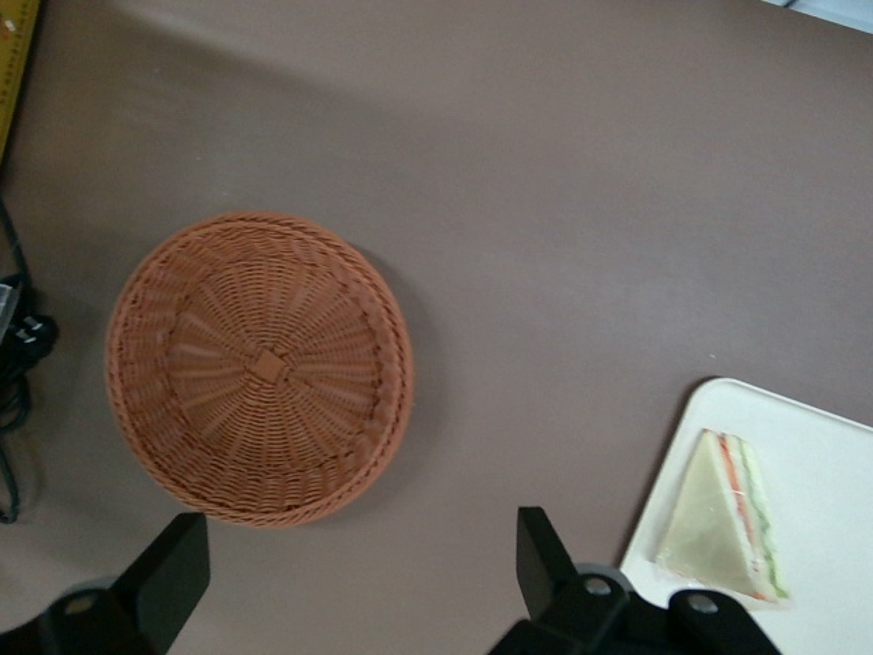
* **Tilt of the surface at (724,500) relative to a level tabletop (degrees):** 1
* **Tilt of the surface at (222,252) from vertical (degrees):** 33
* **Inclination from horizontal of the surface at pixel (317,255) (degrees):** 59
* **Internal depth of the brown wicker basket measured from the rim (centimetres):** 4.5
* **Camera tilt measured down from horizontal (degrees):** 84
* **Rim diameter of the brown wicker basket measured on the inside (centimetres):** 27.6
